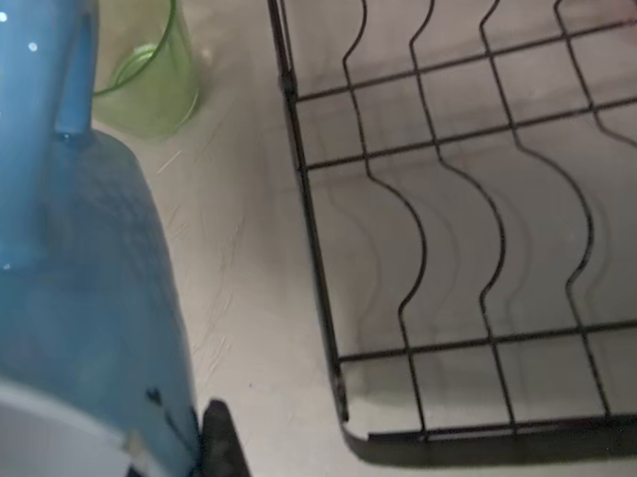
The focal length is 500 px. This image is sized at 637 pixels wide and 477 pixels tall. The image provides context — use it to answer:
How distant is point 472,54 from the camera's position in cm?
28.7

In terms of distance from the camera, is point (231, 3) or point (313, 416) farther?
point (231, 3)

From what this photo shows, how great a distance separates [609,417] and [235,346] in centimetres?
16.8

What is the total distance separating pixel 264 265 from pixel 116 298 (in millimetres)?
204

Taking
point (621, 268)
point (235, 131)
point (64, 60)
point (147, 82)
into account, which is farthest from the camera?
point (235, 131)

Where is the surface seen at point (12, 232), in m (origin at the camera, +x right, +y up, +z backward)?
(-0.049, 0.000, -0.071)

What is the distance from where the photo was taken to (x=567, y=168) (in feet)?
0.926

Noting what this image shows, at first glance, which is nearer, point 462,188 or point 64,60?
point 64,60

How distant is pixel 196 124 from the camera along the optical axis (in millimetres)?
305

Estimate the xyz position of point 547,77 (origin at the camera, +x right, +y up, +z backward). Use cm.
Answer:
(11.2, 7.9, -28.6)

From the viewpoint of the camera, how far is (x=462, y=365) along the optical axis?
0.279 metres

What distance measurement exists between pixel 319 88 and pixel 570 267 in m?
0.147

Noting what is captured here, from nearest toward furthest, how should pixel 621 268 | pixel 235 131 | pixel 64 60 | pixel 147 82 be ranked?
pixel 64 60 → pixel 147 82 → pixel 621 268 → pixel 235 131

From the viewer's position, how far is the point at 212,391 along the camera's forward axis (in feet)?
0.922

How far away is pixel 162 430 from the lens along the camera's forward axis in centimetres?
7.9

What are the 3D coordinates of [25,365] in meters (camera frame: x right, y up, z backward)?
(-0.041, -0.017, -0.065)

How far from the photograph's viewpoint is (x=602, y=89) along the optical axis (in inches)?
11.21

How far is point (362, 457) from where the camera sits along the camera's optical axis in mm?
276

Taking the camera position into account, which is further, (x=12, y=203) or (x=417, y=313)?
(x=417, y=313)

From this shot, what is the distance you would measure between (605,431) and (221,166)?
215 millimetres

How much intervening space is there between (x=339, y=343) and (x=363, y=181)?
81 mm

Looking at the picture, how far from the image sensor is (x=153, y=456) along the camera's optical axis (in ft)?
0.243

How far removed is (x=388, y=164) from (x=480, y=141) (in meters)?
0.046
